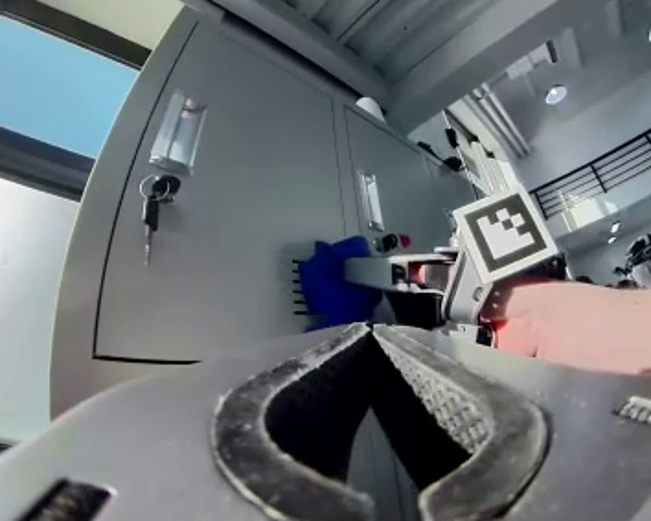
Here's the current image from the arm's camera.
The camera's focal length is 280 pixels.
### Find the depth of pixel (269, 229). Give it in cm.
30.6

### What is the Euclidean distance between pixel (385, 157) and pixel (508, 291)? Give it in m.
0.395

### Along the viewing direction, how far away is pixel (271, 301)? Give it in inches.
11.2

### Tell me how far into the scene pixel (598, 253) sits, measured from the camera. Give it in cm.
460.4

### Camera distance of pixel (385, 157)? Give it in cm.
51.5

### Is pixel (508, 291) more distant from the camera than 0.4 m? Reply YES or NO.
NO

